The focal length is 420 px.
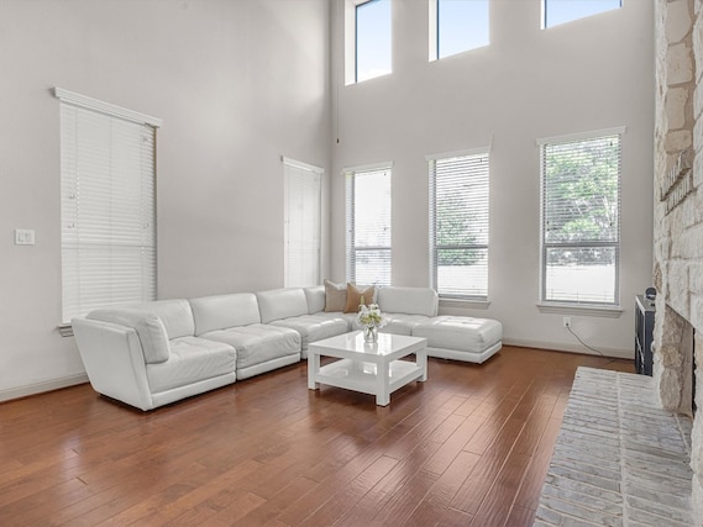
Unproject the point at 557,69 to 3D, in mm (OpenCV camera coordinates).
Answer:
(2469, -2319, 4877)

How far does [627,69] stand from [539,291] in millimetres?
2647

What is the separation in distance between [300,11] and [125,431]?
5.89 metres

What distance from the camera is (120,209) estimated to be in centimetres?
414

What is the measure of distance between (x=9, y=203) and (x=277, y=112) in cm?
334

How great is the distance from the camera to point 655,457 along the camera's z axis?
203 cm

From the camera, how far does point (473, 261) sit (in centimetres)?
551

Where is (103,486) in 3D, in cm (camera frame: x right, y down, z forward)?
(-124, 112, 213)

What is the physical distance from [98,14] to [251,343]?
3.35 meters

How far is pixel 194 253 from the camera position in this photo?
4.77 m

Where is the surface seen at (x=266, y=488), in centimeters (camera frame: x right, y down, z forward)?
(-42, 112, 209)

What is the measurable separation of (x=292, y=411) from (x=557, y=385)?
7.65ft

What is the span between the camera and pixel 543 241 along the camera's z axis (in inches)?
197

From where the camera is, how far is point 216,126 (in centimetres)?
498

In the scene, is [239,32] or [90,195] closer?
[90,195]

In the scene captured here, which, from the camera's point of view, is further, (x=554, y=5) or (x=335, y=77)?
(x=335, y=77)

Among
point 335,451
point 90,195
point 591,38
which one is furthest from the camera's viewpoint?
point 591,38

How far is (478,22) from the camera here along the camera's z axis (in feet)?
18.0

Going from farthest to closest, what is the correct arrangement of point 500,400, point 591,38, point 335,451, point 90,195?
point 591,38, point 90,195, point 500,400, point 335,451

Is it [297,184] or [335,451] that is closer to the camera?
[335,451]

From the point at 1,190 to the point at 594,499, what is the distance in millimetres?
4411

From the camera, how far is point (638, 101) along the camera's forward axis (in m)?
4.40

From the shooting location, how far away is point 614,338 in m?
4.58
